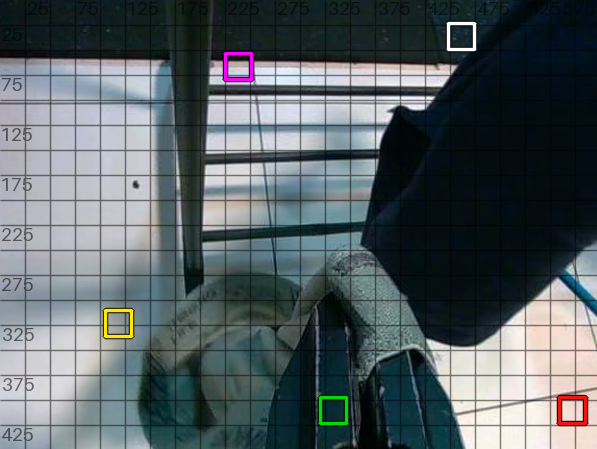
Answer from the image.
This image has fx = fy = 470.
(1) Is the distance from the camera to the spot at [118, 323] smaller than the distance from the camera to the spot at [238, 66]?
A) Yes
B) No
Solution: A
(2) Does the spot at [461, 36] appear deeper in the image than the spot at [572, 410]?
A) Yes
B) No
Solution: A
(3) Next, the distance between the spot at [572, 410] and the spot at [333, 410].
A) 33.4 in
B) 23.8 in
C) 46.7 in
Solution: A
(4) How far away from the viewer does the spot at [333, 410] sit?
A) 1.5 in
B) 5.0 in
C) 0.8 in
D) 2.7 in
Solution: D
